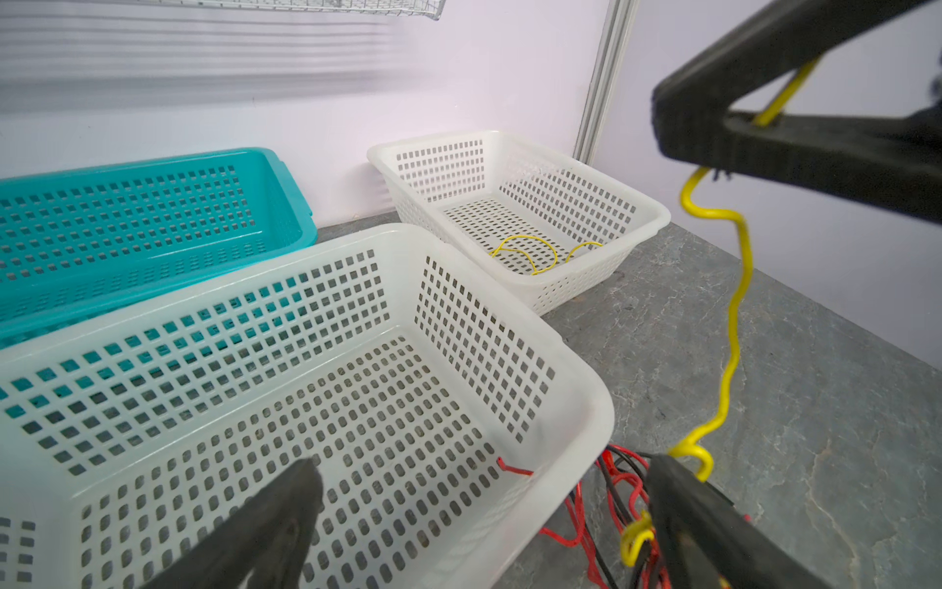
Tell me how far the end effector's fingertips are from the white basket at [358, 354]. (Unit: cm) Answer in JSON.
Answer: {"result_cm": 27.3}
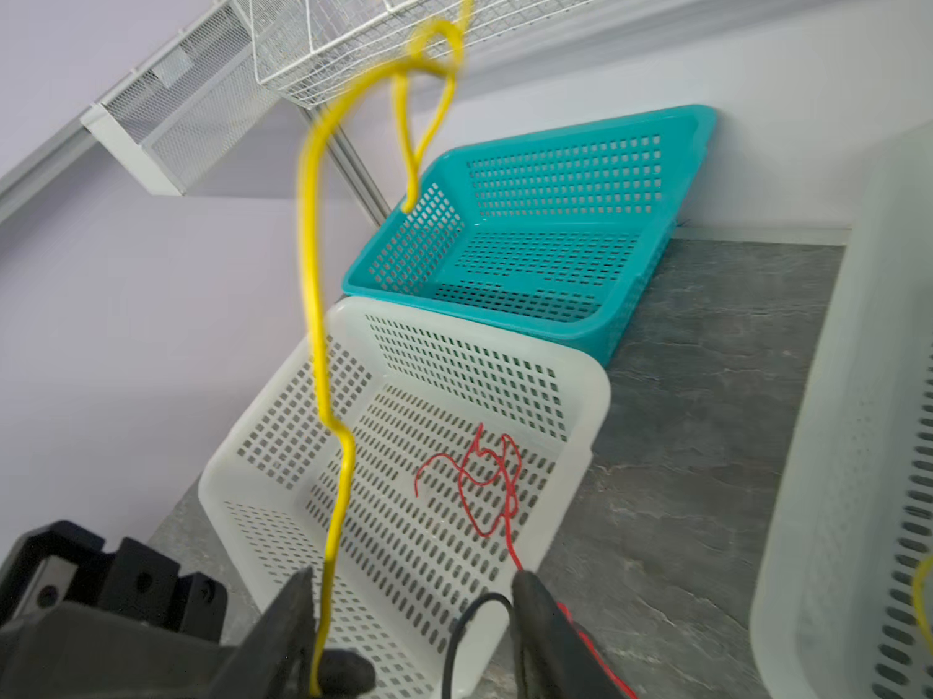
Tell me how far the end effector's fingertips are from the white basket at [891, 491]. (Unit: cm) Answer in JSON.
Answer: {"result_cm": 32.0}
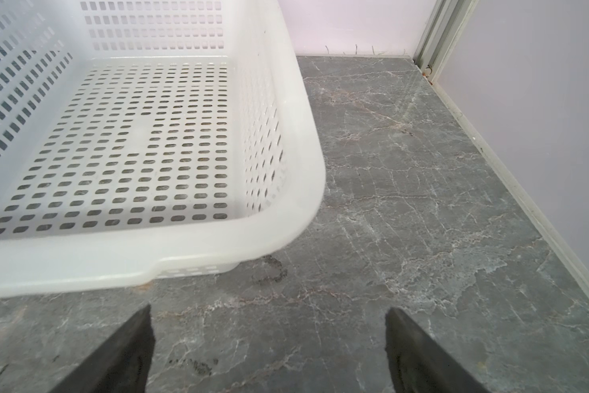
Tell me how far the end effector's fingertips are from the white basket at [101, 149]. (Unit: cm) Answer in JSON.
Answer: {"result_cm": 22.8}
